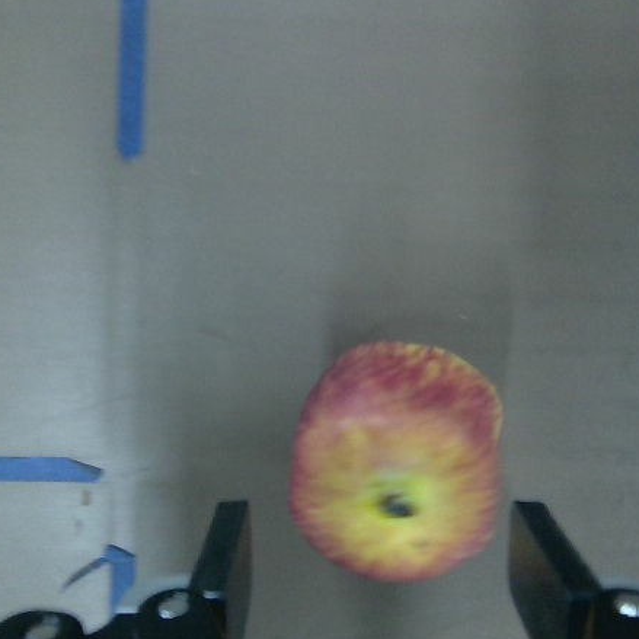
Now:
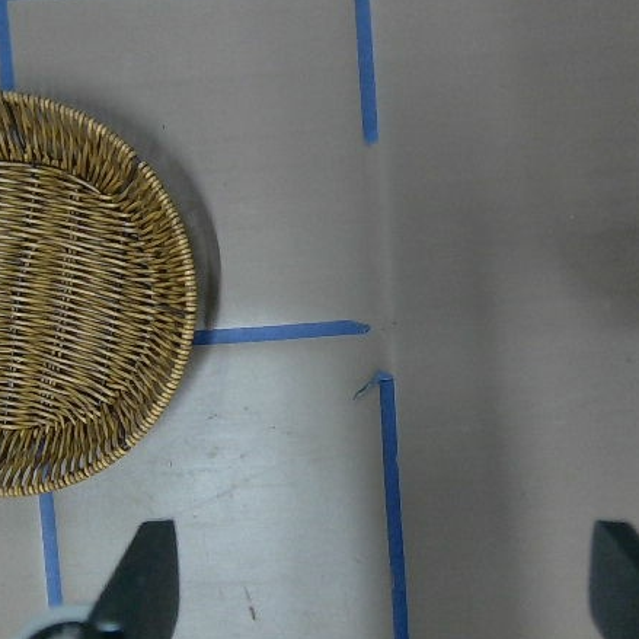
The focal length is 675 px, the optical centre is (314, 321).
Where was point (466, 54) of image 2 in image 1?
out of view
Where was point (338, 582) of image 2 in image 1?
out of view
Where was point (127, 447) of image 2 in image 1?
out of view
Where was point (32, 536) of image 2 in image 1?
out of view
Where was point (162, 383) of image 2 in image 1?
out of view
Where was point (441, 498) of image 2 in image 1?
out of view
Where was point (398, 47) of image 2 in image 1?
out of view
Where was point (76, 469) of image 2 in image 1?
out of view
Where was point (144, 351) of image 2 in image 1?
out of view
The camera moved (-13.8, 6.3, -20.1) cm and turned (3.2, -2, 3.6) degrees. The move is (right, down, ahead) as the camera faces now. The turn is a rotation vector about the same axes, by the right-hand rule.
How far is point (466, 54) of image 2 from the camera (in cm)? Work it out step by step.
In image 1: out of view, so can't triangulate
Depth ≈ 43.8 cm
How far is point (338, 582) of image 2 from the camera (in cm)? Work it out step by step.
In image 1: out of view, so can't triangulate
Depth ≈ 46.0 cm
